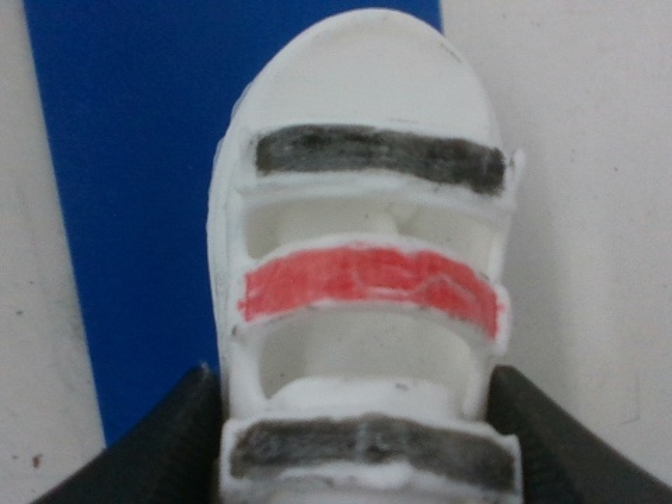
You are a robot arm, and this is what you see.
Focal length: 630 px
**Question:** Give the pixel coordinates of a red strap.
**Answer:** (364, 284)

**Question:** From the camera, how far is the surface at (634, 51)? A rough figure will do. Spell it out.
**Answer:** Nineteen centimetres.

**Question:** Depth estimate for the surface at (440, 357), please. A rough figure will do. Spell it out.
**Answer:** Nine centimetres.

